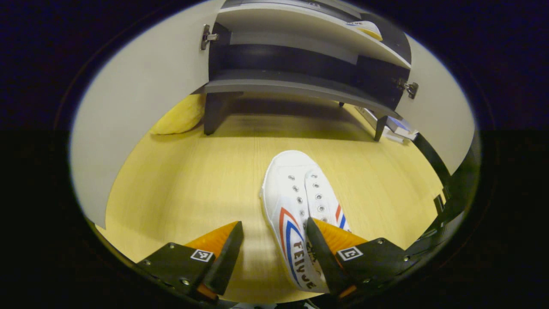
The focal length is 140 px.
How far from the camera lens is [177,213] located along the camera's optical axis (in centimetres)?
14.6

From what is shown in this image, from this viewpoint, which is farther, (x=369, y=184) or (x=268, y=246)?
(x=369, y=184)

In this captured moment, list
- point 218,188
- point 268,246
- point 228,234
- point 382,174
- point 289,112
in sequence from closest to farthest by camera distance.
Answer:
point 228,234 → point 268,246 → point 218,188 → point 382,174 → point 289,112

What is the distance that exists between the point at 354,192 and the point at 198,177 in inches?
10.88

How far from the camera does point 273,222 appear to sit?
0.443ft

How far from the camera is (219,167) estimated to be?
8.77 inches

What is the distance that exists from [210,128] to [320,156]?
0.246m

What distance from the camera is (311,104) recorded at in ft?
1.596

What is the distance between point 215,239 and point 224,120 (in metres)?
0.312

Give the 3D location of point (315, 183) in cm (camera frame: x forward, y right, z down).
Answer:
(17.8, 5.6, 4.2)

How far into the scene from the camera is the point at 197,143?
0.259 meters

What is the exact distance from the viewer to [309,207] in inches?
5.95

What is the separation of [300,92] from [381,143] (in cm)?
36.2

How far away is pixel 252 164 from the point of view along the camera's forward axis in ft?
0.779

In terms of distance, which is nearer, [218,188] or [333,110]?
[218,188]

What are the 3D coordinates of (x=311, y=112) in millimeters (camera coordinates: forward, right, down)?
(429, 126, -168)

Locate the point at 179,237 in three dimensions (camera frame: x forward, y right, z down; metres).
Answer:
(0.121, -0.129, 0.126)

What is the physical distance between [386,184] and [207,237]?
0.353 metres

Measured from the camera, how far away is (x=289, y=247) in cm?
10.7

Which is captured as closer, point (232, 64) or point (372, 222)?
point (372, 222)

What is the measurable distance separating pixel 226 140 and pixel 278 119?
0.163m

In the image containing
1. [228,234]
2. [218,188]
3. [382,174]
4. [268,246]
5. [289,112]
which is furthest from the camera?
[289,112]

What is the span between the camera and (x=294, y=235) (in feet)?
0.384
